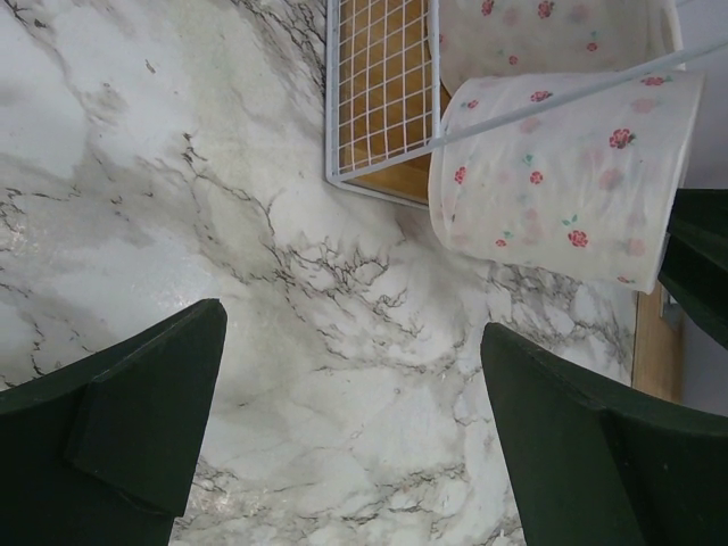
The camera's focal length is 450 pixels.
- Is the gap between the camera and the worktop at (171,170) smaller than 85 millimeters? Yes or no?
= no
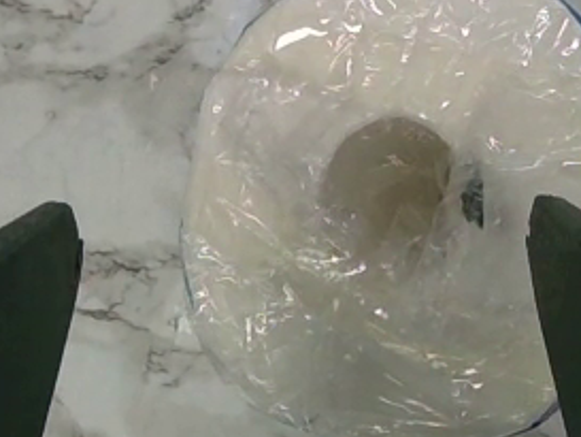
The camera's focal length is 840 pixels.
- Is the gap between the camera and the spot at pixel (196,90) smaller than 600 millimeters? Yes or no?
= yes
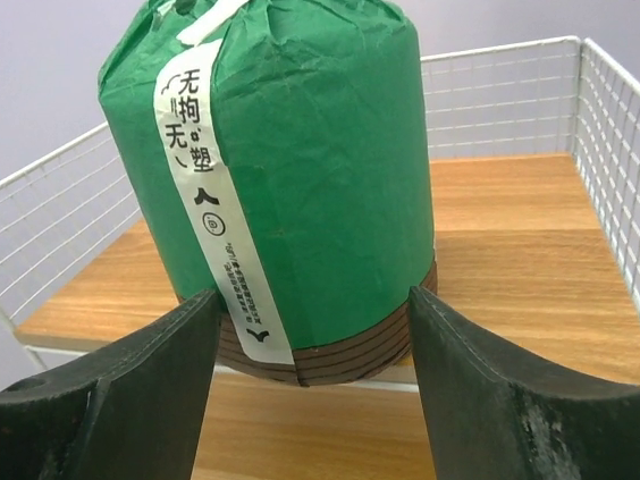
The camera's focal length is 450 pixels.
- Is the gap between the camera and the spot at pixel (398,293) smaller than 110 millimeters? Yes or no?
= no
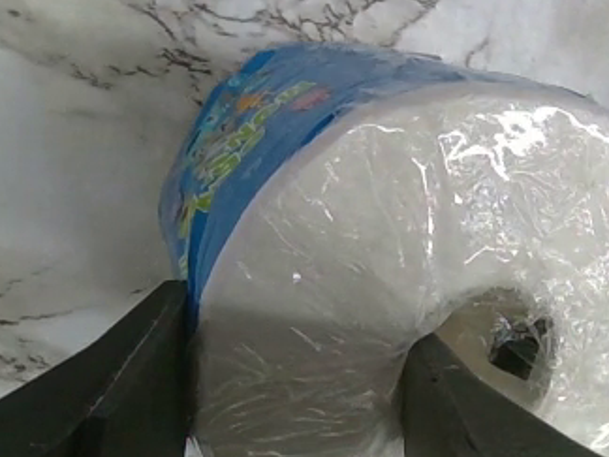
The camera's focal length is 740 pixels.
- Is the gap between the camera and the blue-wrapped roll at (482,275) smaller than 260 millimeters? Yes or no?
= yes
